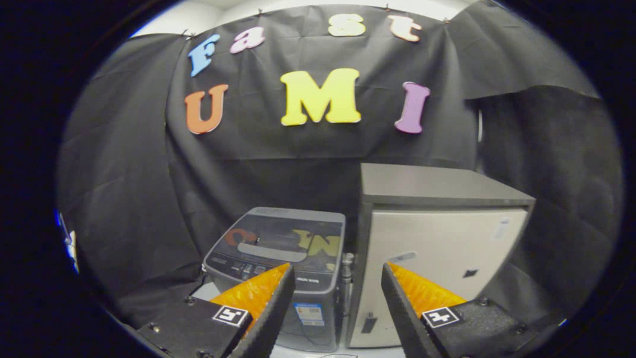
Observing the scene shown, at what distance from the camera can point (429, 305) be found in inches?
2.59

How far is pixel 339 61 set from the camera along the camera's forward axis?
1.145 feet

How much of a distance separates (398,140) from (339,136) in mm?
126

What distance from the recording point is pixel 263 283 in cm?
11.1

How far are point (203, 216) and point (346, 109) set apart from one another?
524mm

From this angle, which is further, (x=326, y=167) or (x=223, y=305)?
(x=326, y=167)

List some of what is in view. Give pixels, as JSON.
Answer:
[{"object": "washing machine", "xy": [318, 251]}, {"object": "taller grey cabinet", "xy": [438, 254]}]

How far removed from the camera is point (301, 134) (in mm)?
398

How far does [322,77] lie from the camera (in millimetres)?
363

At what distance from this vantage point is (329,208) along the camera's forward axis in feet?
1.421

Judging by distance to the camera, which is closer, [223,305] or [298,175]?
[223,305]

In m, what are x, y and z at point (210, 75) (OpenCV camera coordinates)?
(-0.303, -0.325, 0.379)

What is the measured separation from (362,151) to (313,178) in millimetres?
124

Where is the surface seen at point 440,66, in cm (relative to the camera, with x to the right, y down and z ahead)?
(27.2, -31.8, 30.2)

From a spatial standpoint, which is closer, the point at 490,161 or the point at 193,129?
the point at 490,161

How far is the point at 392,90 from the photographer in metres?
0.351

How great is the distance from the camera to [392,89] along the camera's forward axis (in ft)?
1.152

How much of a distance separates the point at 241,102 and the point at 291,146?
0.181 metres
